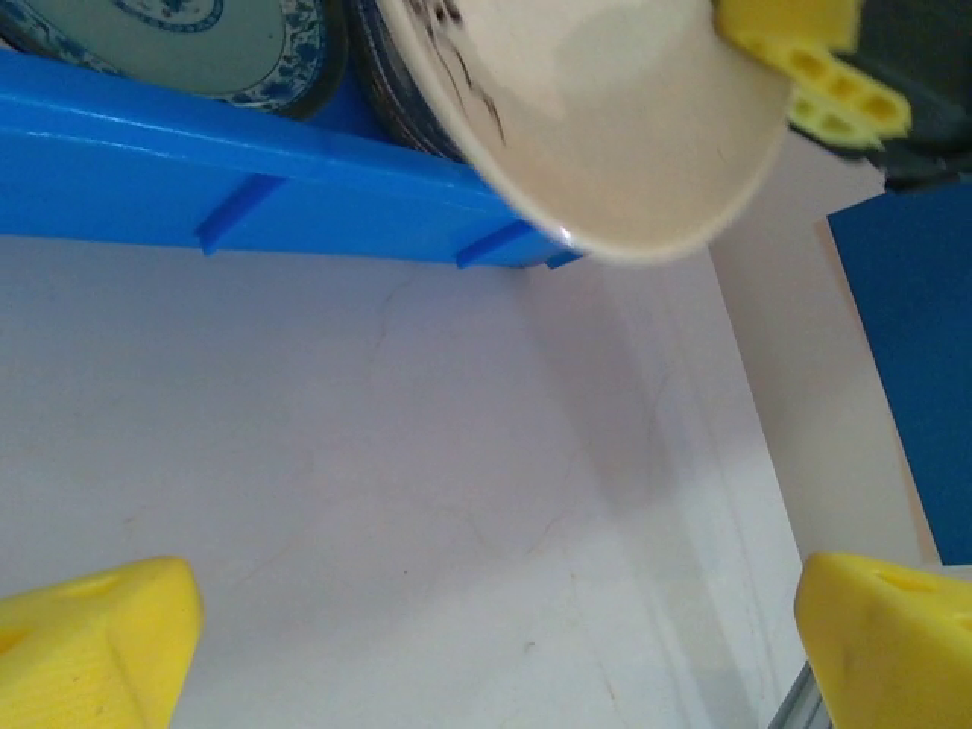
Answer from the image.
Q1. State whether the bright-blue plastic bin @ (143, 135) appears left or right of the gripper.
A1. left

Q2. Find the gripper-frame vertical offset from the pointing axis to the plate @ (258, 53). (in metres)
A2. 0.081 up

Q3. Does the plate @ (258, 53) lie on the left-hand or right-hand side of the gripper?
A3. left

